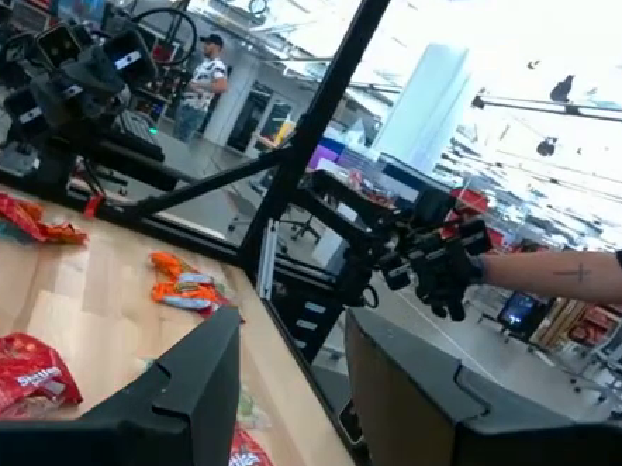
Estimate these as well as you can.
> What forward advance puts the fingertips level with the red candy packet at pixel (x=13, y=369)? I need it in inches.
7 in
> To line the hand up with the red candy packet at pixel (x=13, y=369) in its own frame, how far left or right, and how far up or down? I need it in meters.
left: 0.18 m, down: 0.14 m
